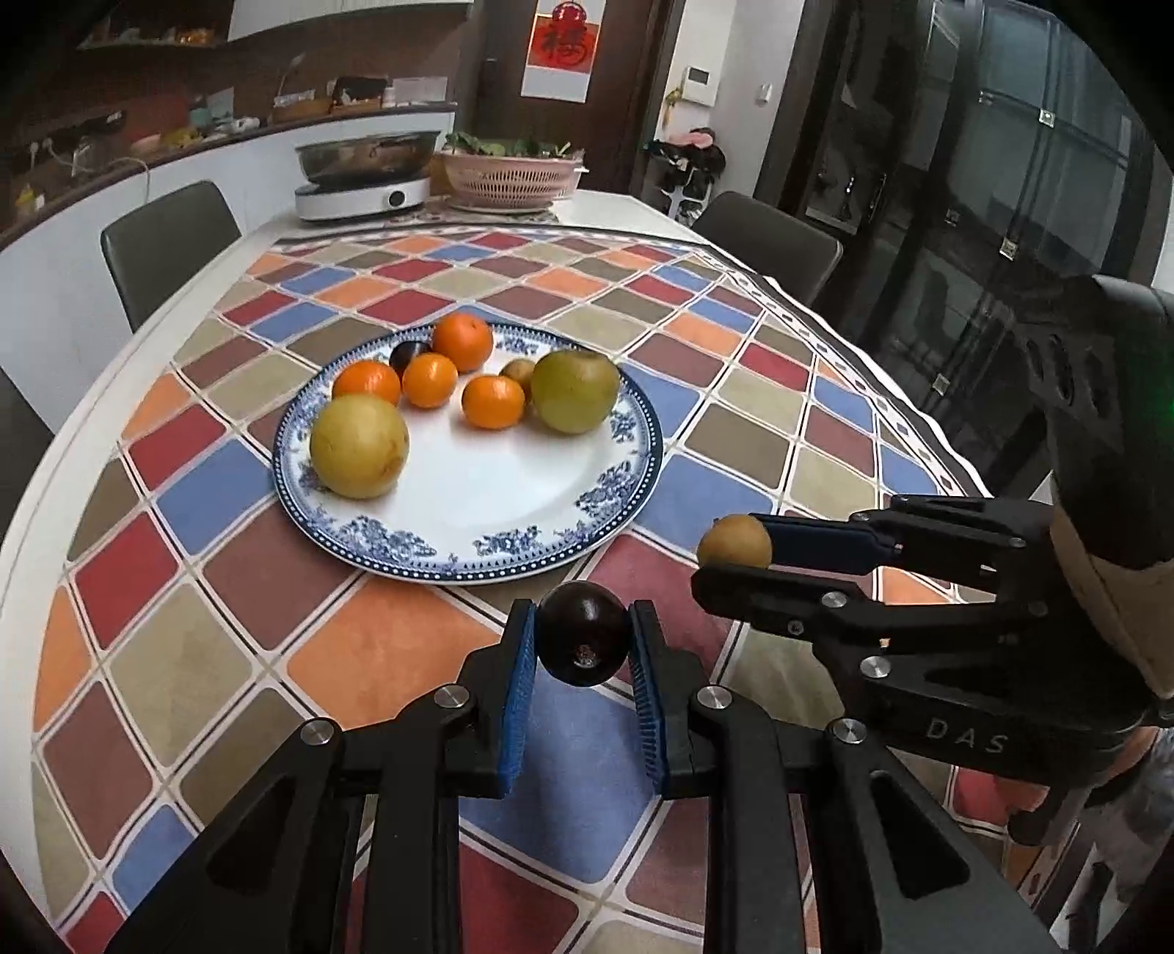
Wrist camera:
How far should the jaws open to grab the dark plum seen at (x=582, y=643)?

I'd estimate 0.9 inches.

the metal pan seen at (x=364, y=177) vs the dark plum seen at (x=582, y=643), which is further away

It's the metal pan.

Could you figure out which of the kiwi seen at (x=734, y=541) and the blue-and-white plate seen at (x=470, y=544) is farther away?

I think the blue-and-white plate.

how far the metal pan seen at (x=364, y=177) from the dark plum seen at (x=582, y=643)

It comes to 30.0 inches.

